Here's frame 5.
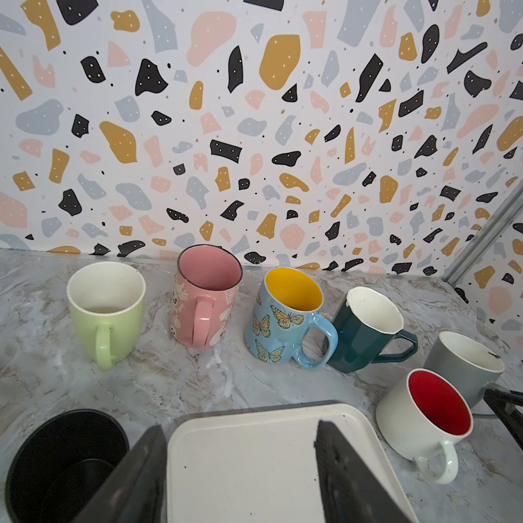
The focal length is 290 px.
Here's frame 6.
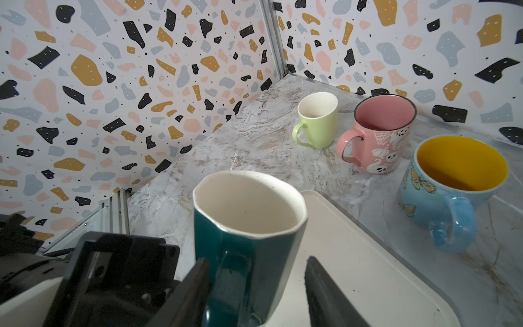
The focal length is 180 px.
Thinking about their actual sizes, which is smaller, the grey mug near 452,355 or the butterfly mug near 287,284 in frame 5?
the grey mug
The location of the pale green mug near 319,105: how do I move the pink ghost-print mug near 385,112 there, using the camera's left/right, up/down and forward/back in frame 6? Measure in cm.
left: 9.3 cm, up: 3.9 cm and forward: 8.9 cm
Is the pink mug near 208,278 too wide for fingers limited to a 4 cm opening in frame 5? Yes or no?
yes
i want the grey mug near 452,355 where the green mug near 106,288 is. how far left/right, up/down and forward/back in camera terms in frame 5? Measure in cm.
left: 45.9 cm, up: 8.6 cm and back: 2.8 cm
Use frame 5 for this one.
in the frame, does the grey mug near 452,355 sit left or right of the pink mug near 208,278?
right
